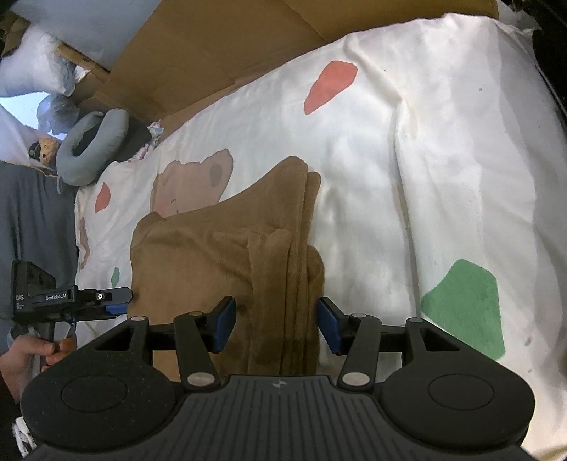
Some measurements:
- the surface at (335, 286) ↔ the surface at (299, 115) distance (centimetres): 17
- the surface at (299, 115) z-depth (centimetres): 24
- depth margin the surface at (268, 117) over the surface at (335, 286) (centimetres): 11
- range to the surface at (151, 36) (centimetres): 33
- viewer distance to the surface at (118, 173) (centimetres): 52
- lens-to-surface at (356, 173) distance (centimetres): 18
